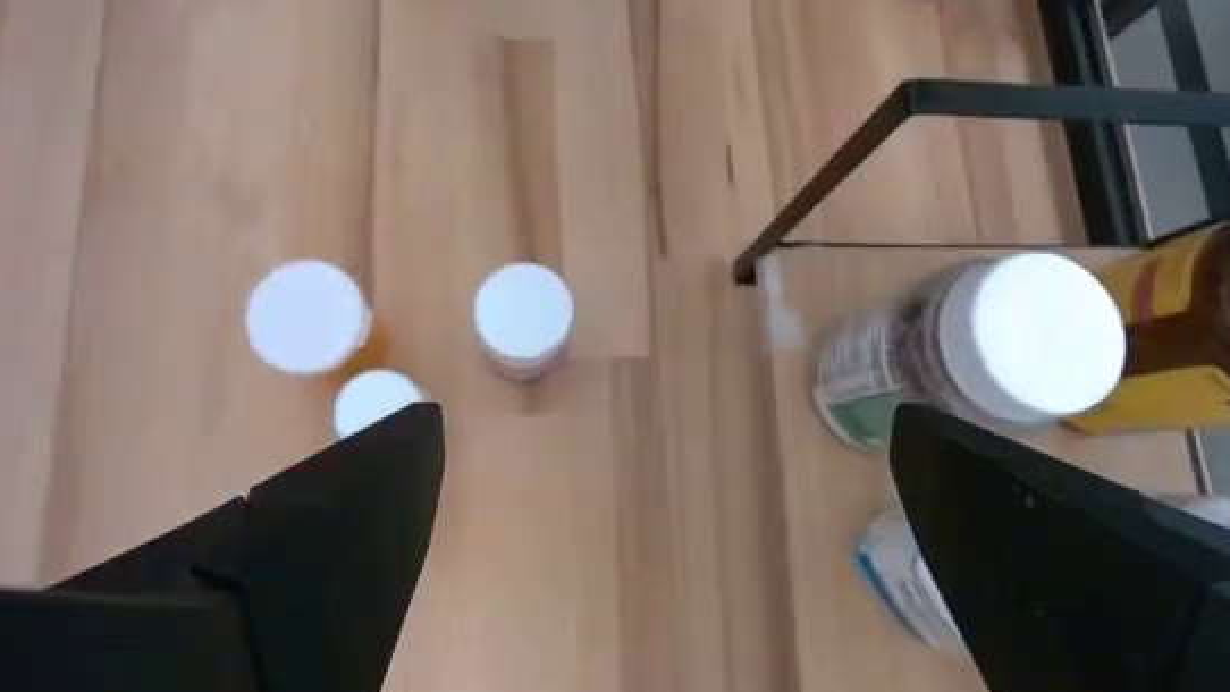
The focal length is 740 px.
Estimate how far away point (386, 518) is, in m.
0.09
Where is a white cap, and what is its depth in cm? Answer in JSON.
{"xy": [1033, 336], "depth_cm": 21.5}
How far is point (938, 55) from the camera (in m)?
0.42
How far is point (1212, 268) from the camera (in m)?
0.25
